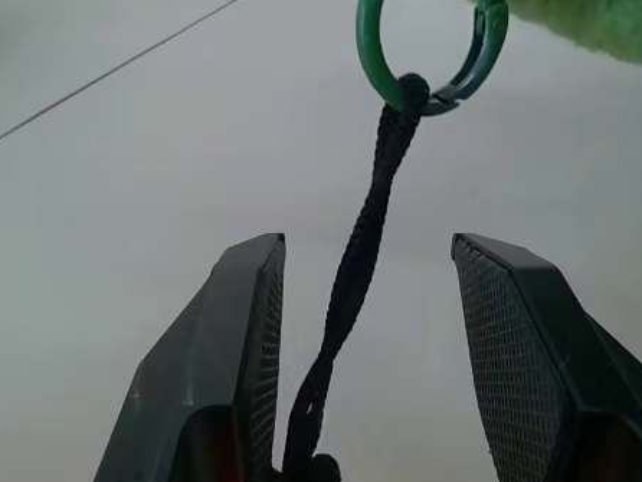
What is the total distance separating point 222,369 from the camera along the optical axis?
6.5 cm

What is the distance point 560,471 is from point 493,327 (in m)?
0.02

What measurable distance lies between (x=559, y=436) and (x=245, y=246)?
51 mm

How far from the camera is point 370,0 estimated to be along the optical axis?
0.09 metres

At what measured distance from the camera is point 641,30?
113 millimetres

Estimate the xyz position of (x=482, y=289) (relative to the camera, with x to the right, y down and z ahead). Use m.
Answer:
(0.026, 0.008, 0.091)

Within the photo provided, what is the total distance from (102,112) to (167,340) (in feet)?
0.76

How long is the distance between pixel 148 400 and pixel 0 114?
26.4cm

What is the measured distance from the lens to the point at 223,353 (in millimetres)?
67

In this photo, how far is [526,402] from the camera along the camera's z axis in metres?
0.07

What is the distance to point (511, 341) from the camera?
77 millimetres

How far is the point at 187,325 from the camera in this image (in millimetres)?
72

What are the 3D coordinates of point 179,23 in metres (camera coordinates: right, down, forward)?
(-0.090, -0.139, 0.354)

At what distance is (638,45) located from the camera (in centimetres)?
11.5
